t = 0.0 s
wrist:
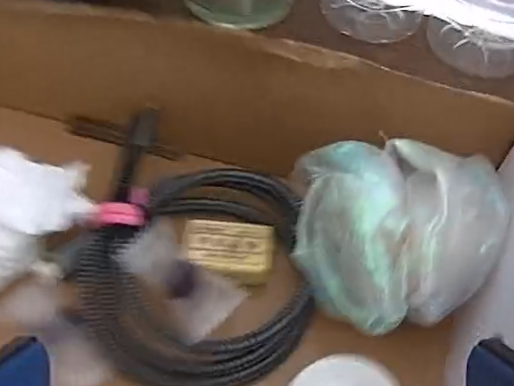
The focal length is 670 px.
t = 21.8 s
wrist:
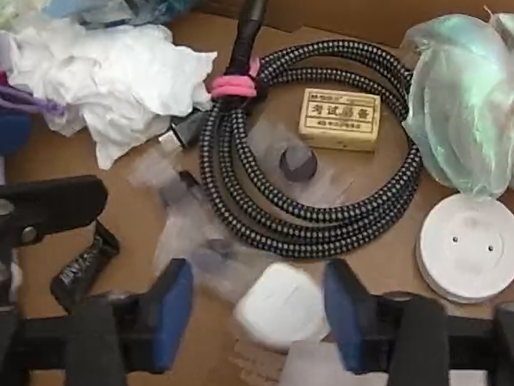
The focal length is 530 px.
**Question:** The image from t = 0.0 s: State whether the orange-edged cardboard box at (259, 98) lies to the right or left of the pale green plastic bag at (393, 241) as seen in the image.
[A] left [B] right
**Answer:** A

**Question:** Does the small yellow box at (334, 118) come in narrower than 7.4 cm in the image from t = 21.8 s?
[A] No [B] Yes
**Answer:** B

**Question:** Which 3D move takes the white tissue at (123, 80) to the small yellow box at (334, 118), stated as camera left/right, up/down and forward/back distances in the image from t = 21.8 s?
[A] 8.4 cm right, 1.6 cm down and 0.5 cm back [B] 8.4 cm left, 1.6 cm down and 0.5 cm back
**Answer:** A

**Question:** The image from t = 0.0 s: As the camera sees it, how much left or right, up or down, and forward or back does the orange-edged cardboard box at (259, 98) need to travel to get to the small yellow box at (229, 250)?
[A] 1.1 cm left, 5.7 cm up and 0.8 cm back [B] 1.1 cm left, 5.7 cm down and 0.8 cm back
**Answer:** B

